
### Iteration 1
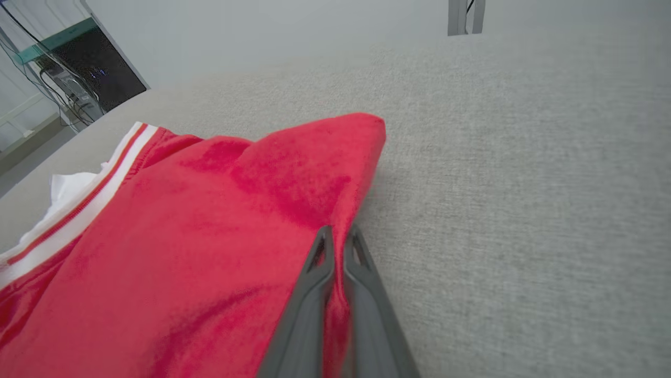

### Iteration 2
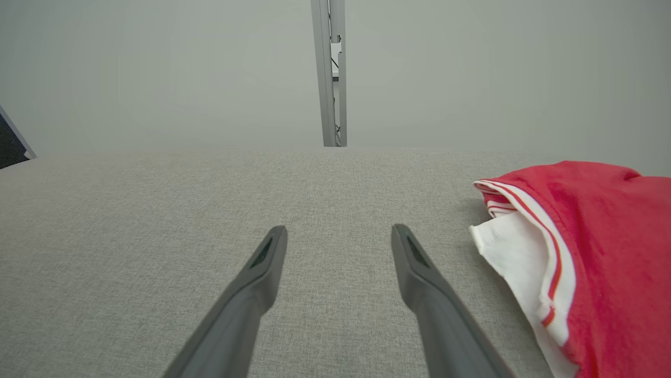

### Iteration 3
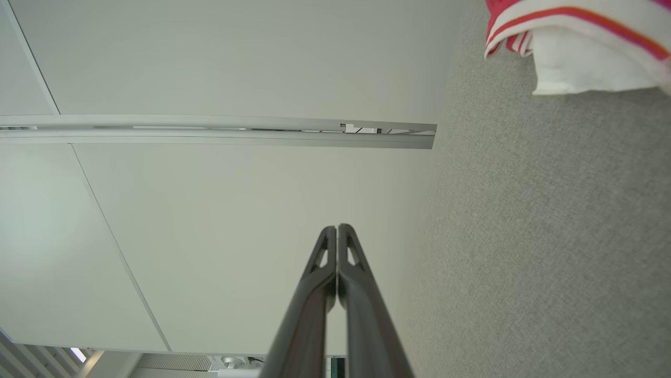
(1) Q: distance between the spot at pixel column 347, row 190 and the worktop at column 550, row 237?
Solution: roughly 600 mm
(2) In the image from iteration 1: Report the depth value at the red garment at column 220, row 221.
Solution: roughly 137 mm
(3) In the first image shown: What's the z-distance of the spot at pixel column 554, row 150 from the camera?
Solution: roughly 132 mm
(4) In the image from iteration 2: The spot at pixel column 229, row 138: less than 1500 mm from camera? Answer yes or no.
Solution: yes
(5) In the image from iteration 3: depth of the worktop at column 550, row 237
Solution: roughly 156 mm
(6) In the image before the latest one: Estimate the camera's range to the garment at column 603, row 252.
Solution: roughly 155 mm
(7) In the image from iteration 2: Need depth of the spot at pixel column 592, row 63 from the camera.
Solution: roughly 526 mm
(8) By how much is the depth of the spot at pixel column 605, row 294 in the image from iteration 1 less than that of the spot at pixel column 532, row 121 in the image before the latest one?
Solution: 520 mm
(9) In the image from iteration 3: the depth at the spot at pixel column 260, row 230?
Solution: roughly 800 mm
